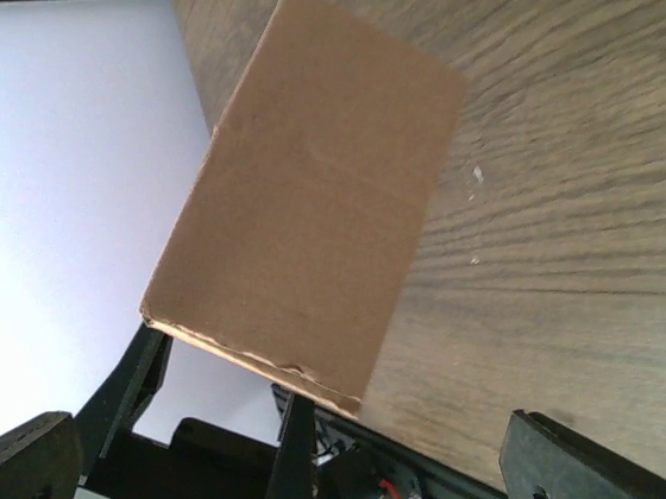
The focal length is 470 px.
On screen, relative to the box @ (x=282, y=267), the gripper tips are lower.
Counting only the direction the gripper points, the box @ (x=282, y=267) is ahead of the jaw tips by 0.035m.
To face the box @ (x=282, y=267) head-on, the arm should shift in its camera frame up.
